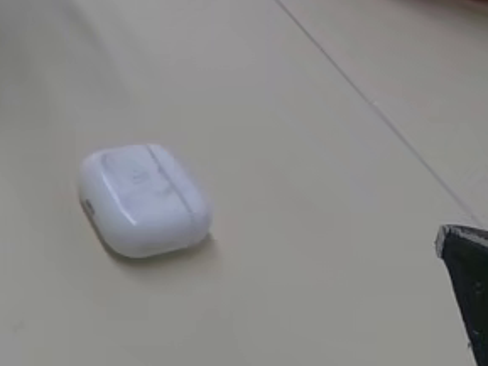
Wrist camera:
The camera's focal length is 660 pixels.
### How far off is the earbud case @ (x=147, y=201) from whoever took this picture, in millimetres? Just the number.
244

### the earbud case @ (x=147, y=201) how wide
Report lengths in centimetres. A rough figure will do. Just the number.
4

